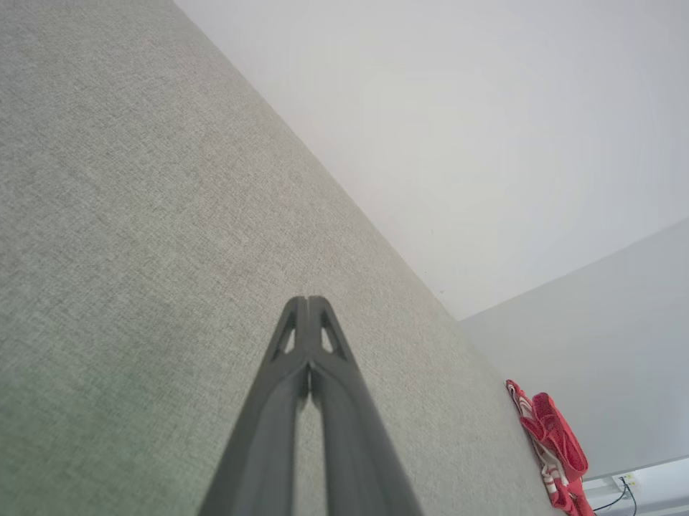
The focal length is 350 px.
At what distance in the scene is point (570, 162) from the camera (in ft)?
1.994

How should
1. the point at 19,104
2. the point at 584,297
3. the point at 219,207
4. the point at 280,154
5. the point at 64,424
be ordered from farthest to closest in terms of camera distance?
the point at 584,297, the point at 280,154, the point at 219,207, the point at 19,104, the point at 64,424

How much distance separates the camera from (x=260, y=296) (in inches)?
8.32

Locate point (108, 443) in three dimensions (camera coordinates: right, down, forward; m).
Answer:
(-0.089, 0.071, 0.125)

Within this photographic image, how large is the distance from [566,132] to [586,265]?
28.0 cm

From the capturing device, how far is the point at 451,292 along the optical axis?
31.19 inches

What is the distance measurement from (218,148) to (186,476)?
0.209m

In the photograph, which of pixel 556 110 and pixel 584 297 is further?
pixel 584 297

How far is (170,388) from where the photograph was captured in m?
0.149

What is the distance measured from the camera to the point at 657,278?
0.715 metres

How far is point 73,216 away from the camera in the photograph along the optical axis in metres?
0.146

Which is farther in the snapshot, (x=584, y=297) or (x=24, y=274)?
(x=584, y=297)

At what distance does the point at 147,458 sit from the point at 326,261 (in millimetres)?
183

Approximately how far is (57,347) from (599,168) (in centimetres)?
74.4

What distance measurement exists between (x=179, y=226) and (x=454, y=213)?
22.90 inches

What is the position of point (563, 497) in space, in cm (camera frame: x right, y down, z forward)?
(27.5, 30.1, 45.8)

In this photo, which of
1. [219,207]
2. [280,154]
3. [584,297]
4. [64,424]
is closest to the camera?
[64,424]

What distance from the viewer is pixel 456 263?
0.747 metres

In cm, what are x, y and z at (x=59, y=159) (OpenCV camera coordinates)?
(-13.5, -4.7, 15.2)

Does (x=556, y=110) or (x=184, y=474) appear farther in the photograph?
(x=556, y=110)

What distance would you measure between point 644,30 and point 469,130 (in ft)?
0.842

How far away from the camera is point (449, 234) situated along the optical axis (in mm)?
711

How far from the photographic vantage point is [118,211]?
16.4 centimetres
